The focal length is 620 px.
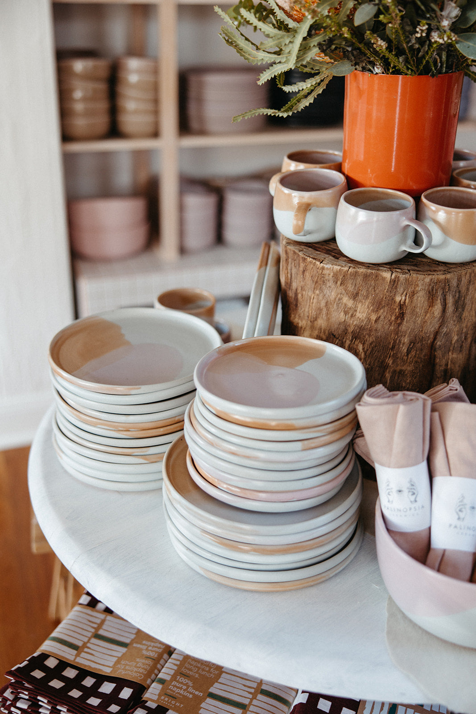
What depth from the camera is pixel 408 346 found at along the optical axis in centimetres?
88

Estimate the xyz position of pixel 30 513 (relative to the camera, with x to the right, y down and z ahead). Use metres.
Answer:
(-0.67, 0.51, 2.01)

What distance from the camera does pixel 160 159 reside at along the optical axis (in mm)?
2244

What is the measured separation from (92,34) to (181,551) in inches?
84.3

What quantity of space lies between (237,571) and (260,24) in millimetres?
666

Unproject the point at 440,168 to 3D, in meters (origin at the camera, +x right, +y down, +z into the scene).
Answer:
(0.29, -0.27, 0.90)

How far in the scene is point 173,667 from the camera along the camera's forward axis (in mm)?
994

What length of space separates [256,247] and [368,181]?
162 cm

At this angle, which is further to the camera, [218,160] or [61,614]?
[218,160]

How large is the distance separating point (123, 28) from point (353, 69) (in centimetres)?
181

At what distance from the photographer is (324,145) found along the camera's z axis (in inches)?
108

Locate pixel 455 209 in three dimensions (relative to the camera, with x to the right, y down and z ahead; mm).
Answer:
(282, -191, 806)

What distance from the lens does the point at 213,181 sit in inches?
105

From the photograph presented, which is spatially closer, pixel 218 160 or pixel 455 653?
pixel 455 653

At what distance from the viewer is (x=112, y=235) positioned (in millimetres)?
2312

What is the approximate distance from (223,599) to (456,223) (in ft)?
1.84

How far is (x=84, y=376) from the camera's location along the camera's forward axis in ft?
2.91

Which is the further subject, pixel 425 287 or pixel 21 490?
pixel 21 490

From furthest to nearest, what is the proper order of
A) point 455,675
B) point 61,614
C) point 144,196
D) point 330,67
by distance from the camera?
point 144,196
point 61,614
point 330,67
point 455,675

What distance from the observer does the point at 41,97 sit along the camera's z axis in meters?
1.97

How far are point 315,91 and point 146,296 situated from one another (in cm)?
156

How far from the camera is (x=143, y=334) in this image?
1006mm

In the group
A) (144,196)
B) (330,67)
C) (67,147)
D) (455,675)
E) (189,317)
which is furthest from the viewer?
(144,196)
